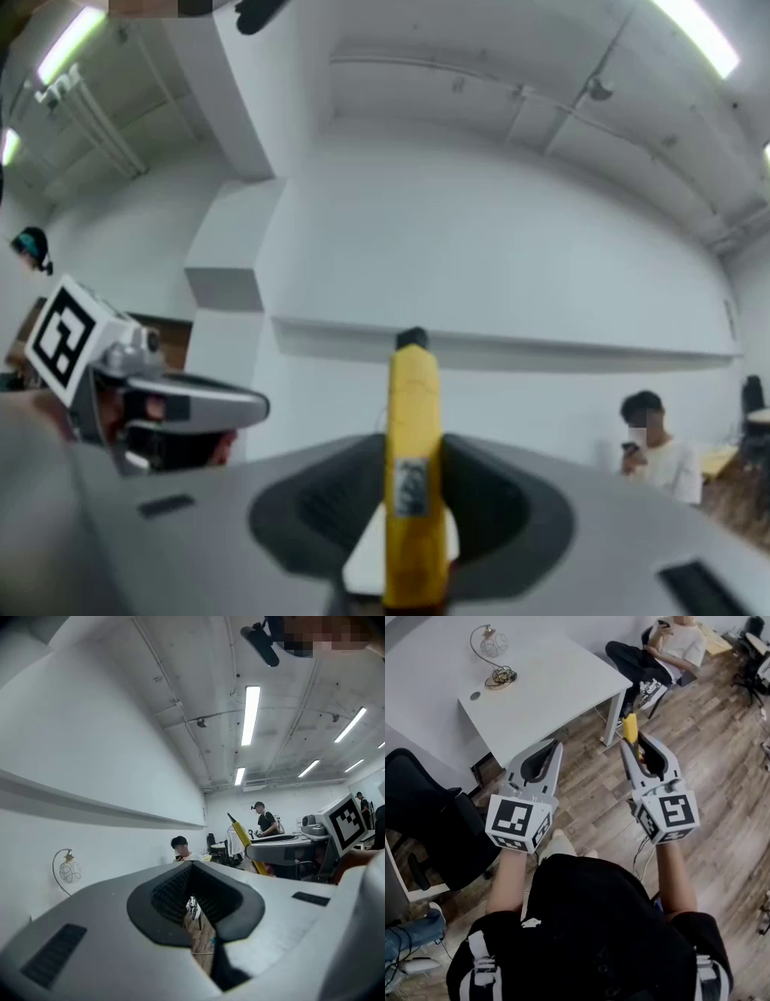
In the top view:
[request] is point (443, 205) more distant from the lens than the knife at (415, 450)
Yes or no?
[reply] Yes.
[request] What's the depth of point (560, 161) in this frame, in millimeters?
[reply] 1405 millimeters.
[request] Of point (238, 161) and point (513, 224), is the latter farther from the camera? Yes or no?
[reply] Yes.
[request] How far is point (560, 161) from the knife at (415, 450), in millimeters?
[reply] 2346 millimeters.
